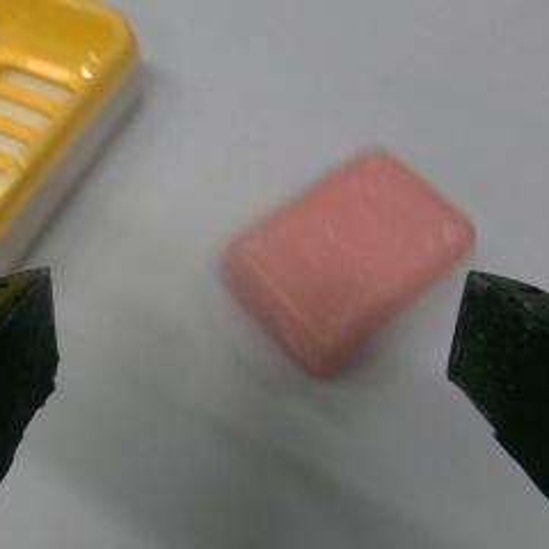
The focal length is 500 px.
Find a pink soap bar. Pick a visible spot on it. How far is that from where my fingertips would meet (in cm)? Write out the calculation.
Where the fingertips would meet: pixel (242, 303), depth ≈ 11.2 cm
Pink soap bar: pixel (339, 257), depth ≈ 16.1 cm
Ahead = object depth − fingertip depth = 16.1 − 11.2 = 4.9 cm
Right of the fingertips ≈ 3.6 cm
Down from the fingertips ≈ -1.2 cm
Straight-line distance = √(ahead² + right² + down²) = √(4.9² + 3.6² + (-1.2)²) = 6.2 cm
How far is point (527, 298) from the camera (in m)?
0.076
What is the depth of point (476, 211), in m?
0.206
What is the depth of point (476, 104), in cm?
23.3
